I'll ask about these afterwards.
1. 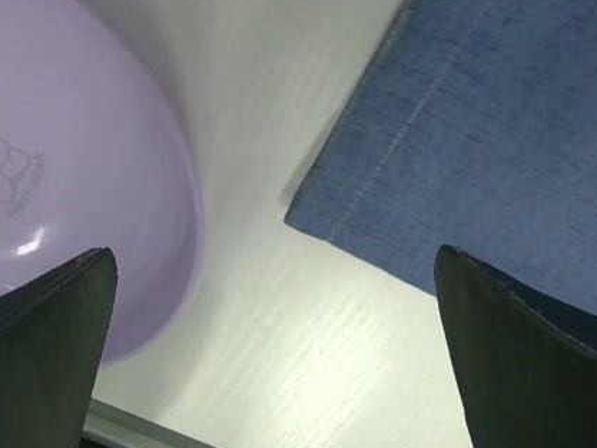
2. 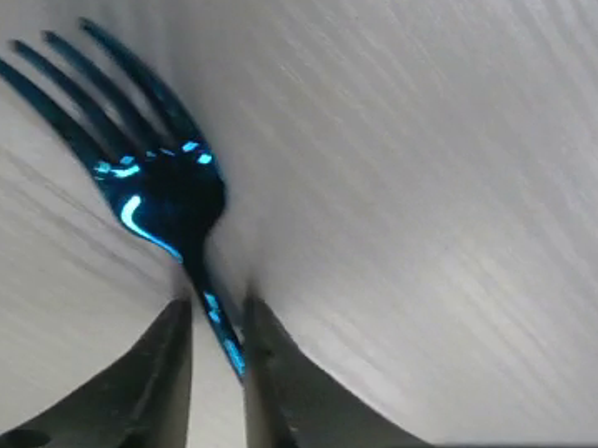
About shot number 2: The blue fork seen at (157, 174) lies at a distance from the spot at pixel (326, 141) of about 0.03 m.
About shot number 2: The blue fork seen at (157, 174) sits 0.12 m from the camera.
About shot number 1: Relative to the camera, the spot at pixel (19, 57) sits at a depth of 0.20 m.
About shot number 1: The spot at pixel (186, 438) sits 0.33 m from the camera.
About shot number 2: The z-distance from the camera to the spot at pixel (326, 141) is 0.12 m.
